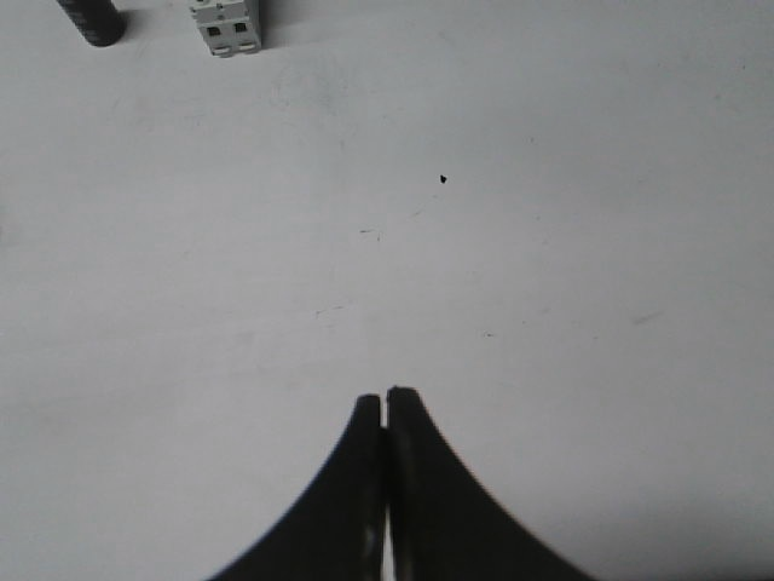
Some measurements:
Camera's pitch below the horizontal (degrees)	69
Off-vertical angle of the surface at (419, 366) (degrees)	90
